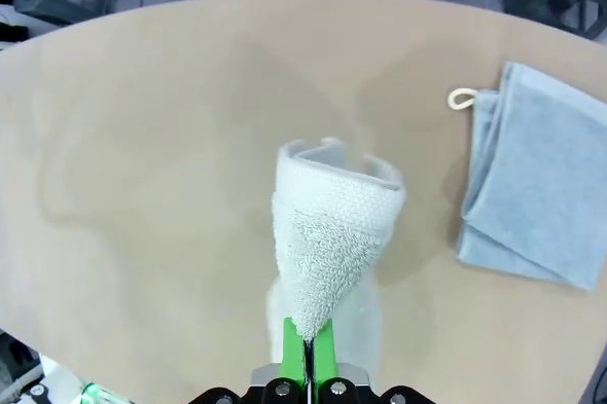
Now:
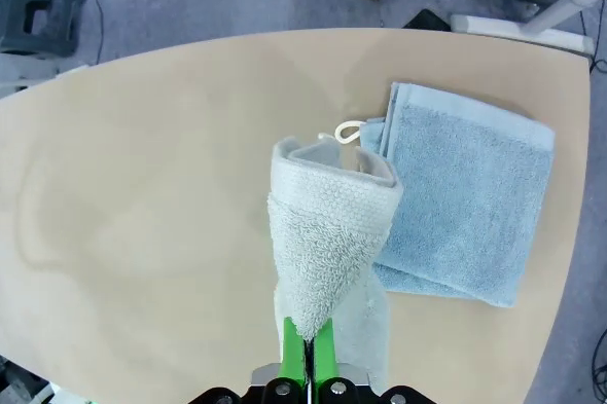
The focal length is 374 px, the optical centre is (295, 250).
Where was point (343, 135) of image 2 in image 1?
[456, 101]
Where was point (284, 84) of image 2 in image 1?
[398, 44]
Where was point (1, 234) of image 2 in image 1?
[21, 183]
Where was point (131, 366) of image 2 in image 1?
[155, 344]
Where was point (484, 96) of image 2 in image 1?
[579, 88]
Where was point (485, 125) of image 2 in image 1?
[584, 112]
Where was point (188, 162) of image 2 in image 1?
[279, 110]
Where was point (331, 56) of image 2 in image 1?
[447, 26]
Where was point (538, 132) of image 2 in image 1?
out of view
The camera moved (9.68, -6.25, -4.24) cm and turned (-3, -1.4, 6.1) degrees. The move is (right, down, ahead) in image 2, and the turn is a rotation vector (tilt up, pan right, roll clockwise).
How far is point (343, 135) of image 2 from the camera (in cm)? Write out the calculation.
Same point in image 1: (456, 101)
Lens distortion: too large to triangulate
Estimated depth ~ 35.0 cm
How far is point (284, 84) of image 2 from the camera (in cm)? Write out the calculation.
Same point in image 1: (398, 44)
Lens distortion: too large to triangulate
Estimated depth ~ 34.8 cm
